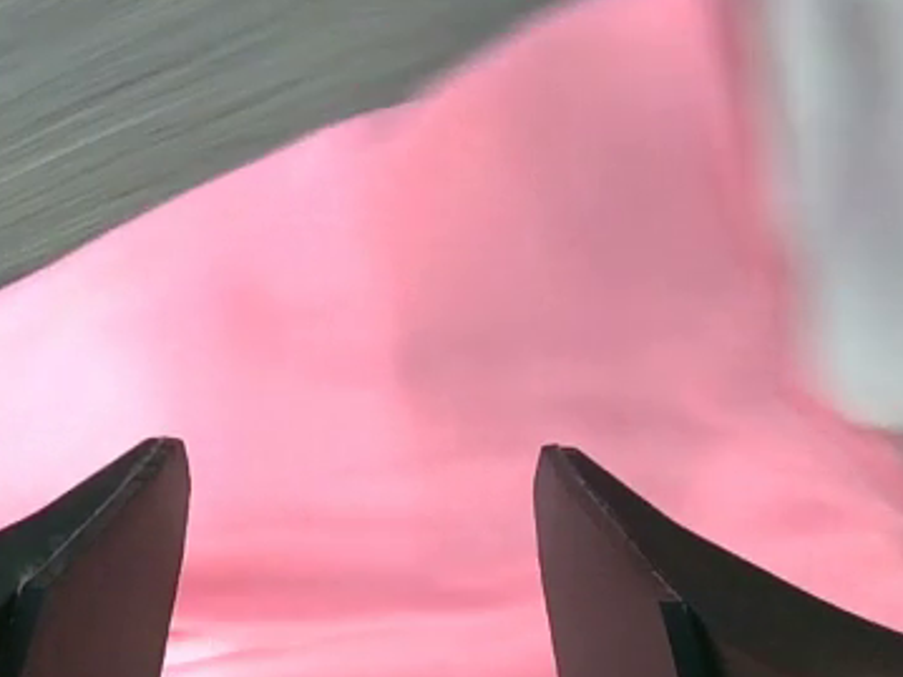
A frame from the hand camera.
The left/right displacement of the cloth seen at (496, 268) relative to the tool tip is 3.0cm right.
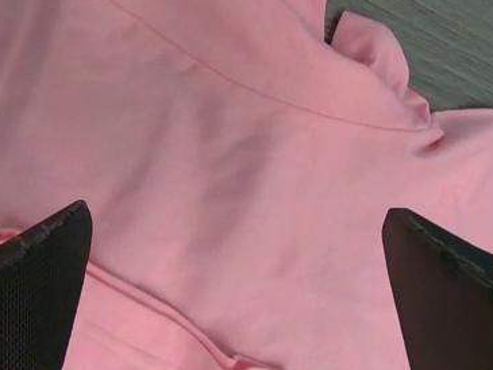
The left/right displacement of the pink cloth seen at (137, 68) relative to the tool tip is 4.5cm left.
